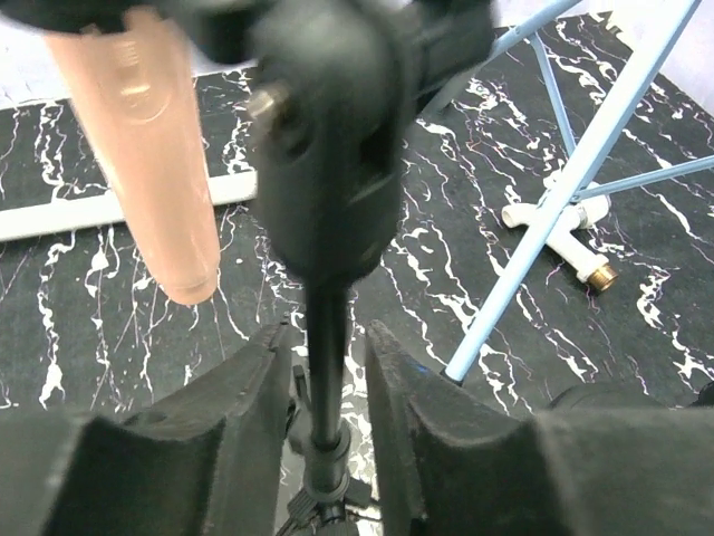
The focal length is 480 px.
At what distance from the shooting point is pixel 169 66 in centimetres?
12.0

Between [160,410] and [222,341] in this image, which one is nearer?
[160,410]

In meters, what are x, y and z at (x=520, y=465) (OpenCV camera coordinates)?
(0.013, 0.016, 0.039)

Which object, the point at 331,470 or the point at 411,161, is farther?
the point at 411,161

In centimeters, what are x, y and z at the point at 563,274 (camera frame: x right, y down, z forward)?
(18.0, 0.5, 42.9)

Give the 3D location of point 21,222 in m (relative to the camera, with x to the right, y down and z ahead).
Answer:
(-0.291, -0.039, 0.401)

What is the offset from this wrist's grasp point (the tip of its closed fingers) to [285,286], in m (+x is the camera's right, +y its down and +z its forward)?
(-0.051, -0.004, 0.257)

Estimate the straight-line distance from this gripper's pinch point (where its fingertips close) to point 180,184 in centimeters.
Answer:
6.6

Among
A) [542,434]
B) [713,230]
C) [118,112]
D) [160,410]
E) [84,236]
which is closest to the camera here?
[542,434]

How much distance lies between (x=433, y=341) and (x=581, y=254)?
0.496 feet

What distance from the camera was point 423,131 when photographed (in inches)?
21.03

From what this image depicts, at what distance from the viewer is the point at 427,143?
0.52 metres

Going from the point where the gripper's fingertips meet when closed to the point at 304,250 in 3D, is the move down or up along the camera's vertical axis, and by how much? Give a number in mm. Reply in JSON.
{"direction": "up", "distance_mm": 22}

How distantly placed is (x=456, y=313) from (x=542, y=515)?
0.37 metres

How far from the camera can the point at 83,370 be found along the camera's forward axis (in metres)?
0.35

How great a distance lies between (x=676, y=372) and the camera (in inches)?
14.95

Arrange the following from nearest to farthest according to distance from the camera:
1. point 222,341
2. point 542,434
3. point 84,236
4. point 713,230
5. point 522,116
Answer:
point 542,434, point 222,341, point 84,236, point 713,230, point 522,116

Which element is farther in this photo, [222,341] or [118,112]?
[222,341]

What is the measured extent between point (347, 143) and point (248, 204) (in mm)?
413

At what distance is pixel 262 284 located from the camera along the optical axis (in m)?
0.41

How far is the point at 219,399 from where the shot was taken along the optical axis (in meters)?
0.08

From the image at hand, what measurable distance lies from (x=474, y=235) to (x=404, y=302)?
10.1cm

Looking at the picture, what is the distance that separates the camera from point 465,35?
66 millimetres

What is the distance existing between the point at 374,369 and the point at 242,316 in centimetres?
28.3

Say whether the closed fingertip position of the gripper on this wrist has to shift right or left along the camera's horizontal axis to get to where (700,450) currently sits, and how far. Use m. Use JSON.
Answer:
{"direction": "right", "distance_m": 0.033}

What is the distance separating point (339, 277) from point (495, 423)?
33mm

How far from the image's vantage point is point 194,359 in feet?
1.19
